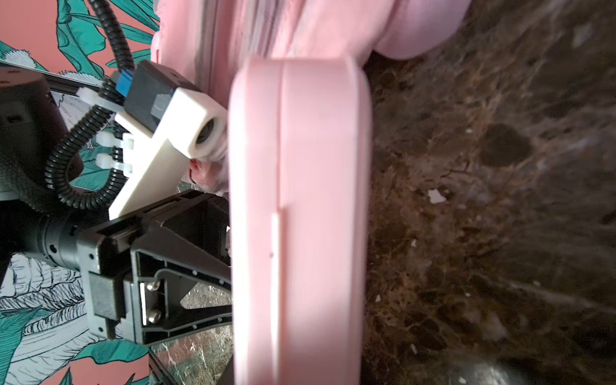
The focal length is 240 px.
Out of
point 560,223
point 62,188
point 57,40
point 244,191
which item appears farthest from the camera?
point 57,40

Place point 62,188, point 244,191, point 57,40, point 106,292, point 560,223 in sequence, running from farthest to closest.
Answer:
point 57,40, point 62,188, point 106,292, point 560,223, point 244,191

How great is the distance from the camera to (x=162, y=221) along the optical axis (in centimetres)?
13.5

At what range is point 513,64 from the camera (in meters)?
0.102

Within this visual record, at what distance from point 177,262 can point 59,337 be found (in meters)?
0.753

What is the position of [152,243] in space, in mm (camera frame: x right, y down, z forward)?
(-82, 25, 118)

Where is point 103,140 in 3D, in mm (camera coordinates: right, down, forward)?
(-123, -29, 137)

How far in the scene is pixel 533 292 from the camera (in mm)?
92

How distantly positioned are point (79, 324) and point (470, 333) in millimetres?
850

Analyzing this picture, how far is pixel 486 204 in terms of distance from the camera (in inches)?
4.09

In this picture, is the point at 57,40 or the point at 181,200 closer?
the point at 181,200

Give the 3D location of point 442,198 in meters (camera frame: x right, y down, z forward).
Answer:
(0.063, 0.003, 0.116)

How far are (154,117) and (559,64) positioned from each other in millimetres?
174

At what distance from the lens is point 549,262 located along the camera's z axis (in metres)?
0.089

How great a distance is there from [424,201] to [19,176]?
226mm

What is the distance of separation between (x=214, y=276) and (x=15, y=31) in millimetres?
827

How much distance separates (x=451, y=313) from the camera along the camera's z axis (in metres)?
0.110

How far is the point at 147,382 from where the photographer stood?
2.052 feet

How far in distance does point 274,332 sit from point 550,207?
105 millimetres

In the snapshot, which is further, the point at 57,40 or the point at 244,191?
the point at 57,40

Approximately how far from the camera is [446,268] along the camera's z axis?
0.369 ft

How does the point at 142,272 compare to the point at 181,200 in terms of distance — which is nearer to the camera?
the point at 142,272

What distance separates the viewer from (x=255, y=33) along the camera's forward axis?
0.141 meters
